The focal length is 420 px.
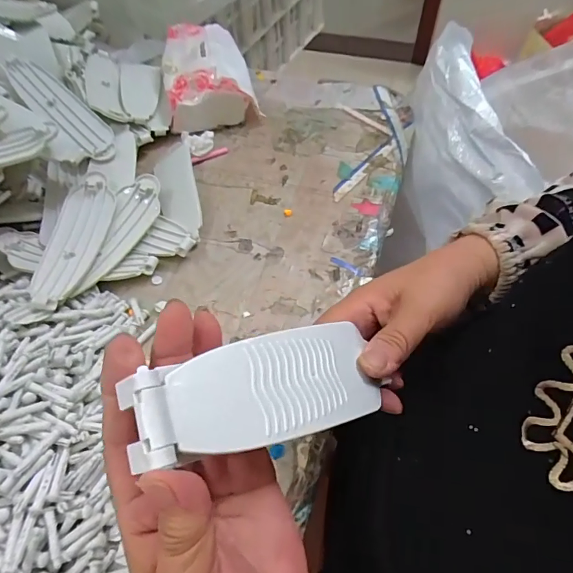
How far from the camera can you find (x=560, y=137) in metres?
0.95

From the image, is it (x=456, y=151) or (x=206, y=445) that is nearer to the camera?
(x=206, y=445)

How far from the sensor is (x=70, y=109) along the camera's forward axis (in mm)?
489

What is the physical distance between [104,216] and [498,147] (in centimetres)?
41.1

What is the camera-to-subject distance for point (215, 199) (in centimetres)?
48.1

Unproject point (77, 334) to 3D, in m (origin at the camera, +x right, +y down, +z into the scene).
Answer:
(-0.187, 0.043, 0.374)

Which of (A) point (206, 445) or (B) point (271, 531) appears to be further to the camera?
(B) point (271, 531)

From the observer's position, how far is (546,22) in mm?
1771

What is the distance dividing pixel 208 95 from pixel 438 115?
0.900 feet

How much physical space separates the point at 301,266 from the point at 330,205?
8.9 cm

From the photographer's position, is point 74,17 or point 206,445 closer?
point 206,445

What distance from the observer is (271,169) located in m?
0.51

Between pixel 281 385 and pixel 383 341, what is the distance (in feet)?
0.27

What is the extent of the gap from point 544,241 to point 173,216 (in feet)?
1.14

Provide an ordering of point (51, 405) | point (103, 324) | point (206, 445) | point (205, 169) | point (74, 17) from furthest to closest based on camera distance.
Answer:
1. point (74, 17)
2. point (205, 169)
3. point (103, 324)
4. point (51, 405)
5. point (206, 445)

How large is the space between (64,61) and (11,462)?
476 mm

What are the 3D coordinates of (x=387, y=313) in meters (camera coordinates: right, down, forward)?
(0.064, 0.017, 0.266)

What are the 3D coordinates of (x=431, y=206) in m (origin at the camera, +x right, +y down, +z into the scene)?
(0.189, -0.104, 0.543)

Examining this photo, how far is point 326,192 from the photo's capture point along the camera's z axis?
480 mm

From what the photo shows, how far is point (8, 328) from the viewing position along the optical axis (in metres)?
0.35

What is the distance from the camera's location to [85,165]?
1.572 ft

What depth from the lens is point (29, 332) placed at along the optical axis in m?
0.36

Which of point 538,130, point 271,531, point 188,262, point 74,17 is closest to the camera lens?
point 271,531
